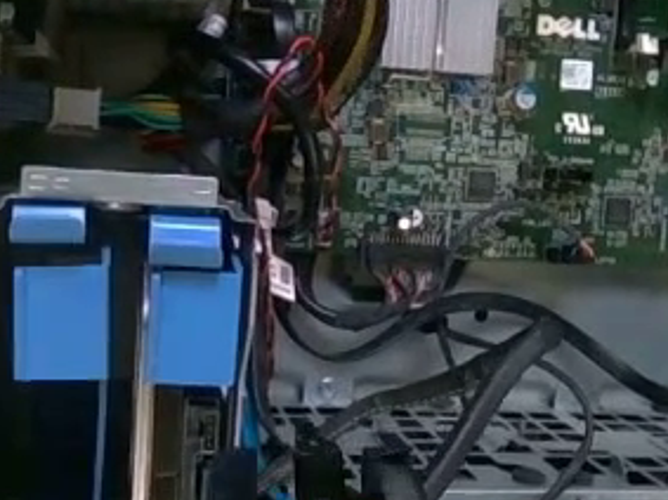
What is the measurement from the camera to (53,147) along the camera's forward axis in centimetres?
25.2

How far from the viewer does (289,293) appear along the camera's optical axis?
1.030ft

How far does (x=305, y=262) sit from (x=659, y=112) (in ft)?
0.51

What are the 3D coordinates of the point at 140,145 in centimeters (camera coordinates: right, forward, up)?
(-6.1, 28.8, 3.3)

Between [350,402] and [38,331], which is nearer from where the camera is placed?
[38,331]

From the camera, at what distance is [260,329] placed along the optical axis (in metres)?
0.29

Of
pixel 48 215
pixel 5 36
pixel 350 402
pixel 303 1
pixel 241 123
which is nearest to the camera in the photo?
pixel 48 215

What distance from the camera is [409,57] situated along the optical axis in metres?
0.35

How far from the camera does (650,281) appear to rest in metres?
0.41

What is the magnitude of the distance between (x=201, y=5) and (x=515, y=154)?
0.479 ft

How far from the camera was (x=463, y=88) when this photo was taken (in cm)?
36.2

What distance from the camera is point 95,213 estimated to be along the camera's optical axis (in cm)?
21.2

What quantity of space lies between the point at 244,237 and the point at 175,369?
34 mm

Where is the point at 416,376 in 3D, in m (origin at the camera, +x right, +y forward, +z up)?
(0.032, 0.383, -0.050)

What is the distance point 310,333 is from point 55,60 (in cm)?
15.0

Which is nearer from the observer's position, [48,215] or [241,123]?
[48,215]

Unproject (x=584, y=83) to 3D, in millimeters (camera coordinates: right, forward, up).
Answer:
(97, 375, 66)

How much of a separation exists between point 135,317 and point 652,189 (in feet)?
0.81

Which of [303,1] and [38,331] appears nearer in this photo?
[38,331]

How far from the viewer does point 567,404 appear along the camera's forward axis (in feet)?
1.31

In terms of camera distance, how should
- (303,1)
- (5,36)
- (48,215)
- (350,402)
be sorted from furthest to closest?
(350,402)
(303,1)
(5,36)
(48,215)

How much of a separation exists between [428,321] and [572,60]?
0.383 feet

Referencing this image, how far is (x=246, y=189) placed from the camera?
0.979ft
